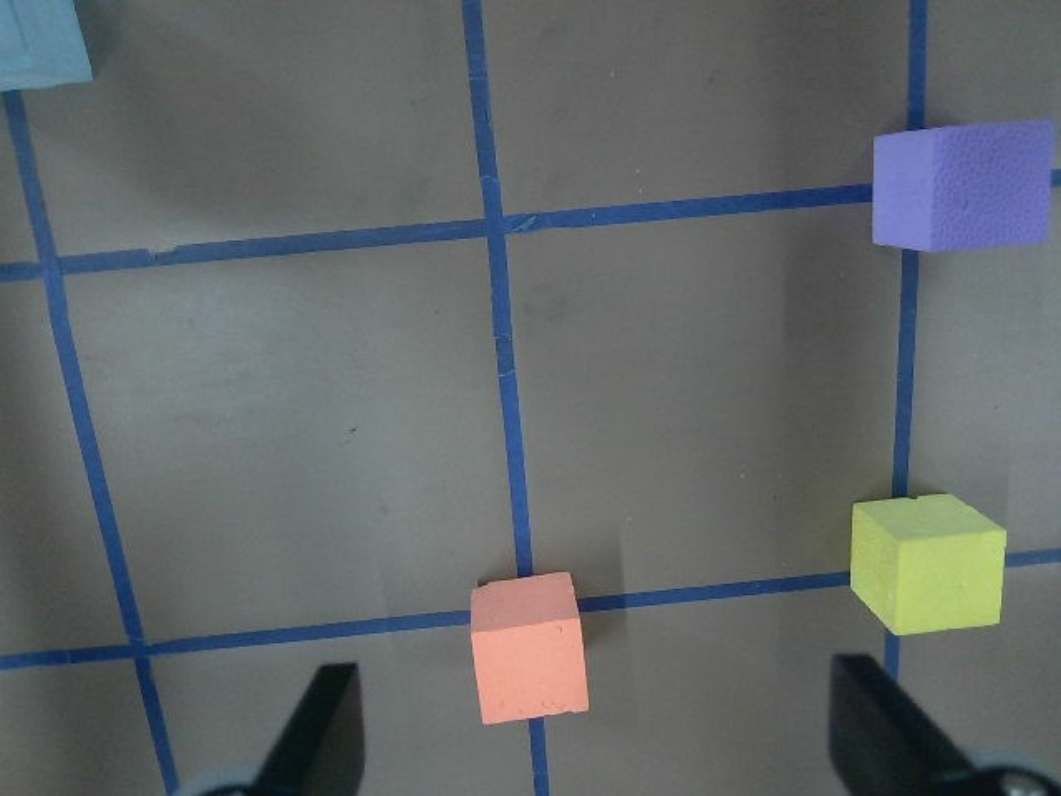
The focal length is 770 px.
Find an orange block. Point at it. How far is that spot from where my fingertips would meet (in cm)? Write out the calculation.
Where the fingertips would meet: pixel (590, 675), depth ≈ 16.0 cm
Orange block: pixel (528, 654), depth ≈ 42.9 cm
Ahead = object depth − fingertip depth = 42.9 − 16.0 = 26.9 cm
Right of the fingertips ≈ -1.5 cm
Down from the fingertips ≈ 8.5 cm
Straight-line distance = √(ahead² + right² + down²) = √(26.9² + (-1.5)² + 8.5²) = 28.3 cm
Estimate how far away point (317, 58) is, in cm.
40.2
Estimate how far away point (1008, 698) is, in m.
0.522
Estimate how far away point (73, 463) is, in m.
0.451
